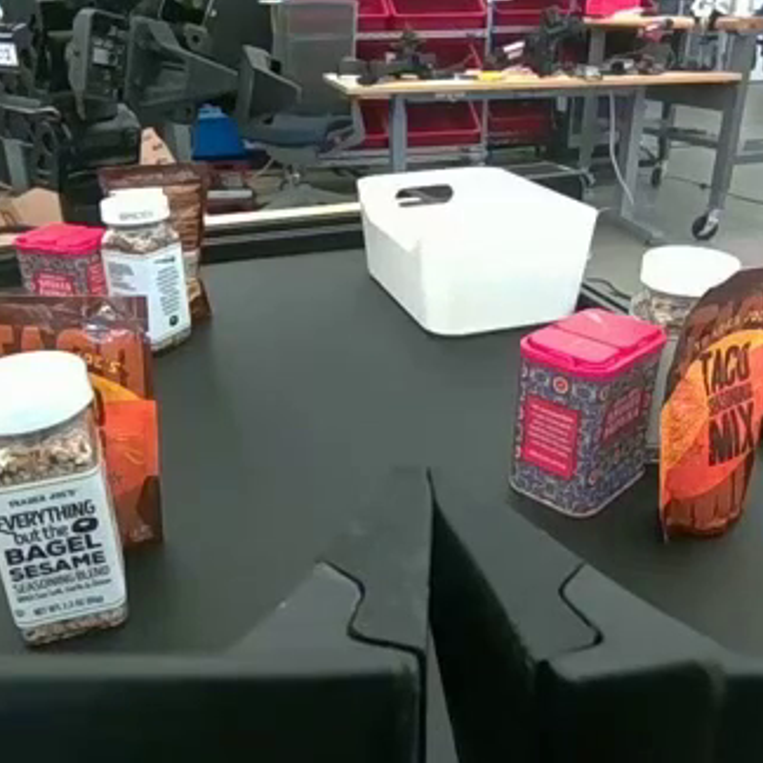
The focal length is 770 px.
does the tool need to go right to center on the sachet
Answer yes or no. yes
Determine if the end effector, advanced 10 cm along its pointing direction, would still be short of the sachet. Answer yes or no. yes
